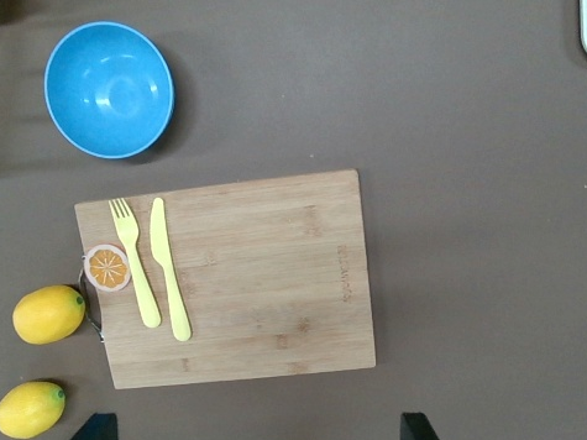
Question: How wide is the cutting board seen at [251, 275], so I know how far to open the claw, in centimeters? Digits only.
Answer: 24.0

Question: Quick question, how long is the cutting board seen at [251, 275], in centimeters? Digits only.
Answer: 34.0

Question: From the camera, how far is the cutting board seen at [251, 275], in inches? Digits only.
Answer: 22.2

